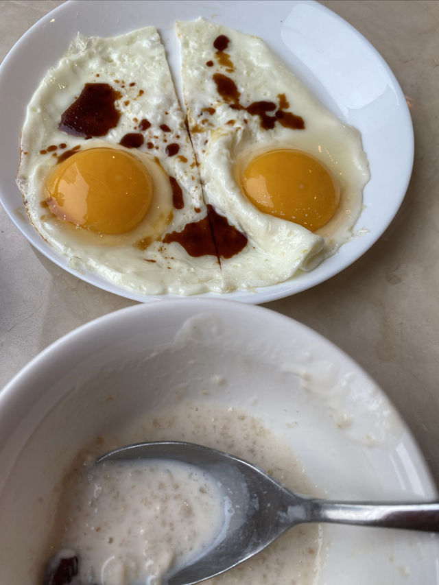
Give the depth of the egg yolk at (x=101, y=190) relative to the camera. Measure in mm. A rough figure will do. Write numbers in words.
three hundred twenty-five millimetres

Is it the pair of fried eggs at (x=145, y=191) or the surface at (x=112, y=431) that's closer to the camera?
the surface at (x=112, y=431)

Is the fried egg at (x=267, y=156) nearer than 200 millimetres to the camera or not? True or false?
false

Depth estimate for the surface at (x=221, y=247), please. Measure in mm. A rough figure will do. Write numbers in words.
three hundred thirty millimetres

